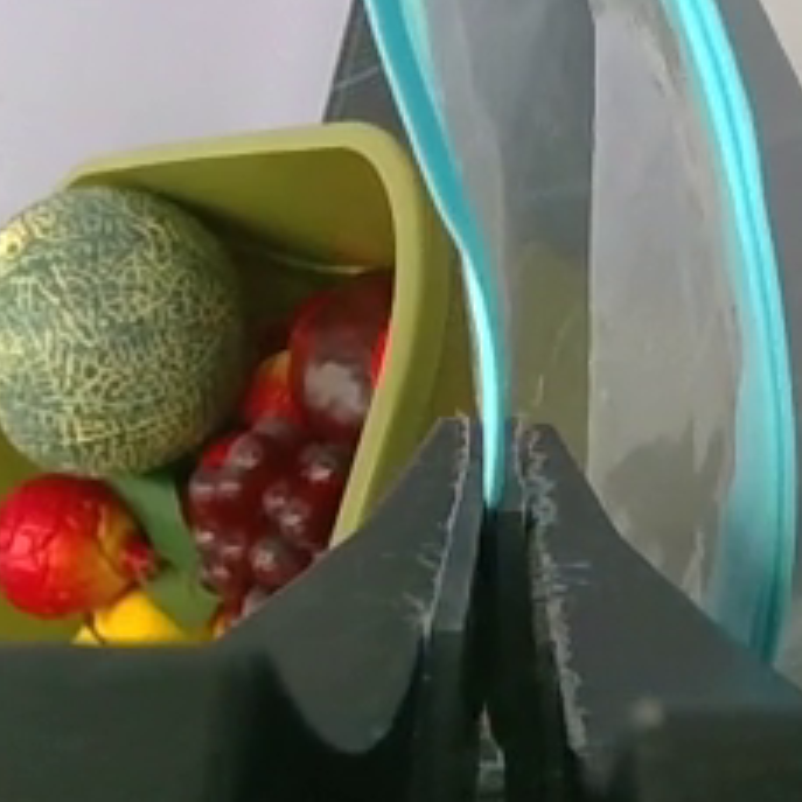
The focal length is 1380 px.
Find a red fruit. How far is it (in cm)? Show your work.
Pixel: (64, 548)
Endpoints: (1, 587), (124, 505)
Size in the image = sqrt((124 - 1)^2 + (587 - 505)^2) = 148 px
True size: about 6.2 cm
Depth = focal length * true size / size in the image = 1380 * 6.2 / 148 = 57.8 cm
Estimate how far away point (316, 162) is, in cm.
42.6
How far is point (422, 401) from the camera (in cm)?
32.9
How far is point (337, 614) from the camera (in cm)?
9.1
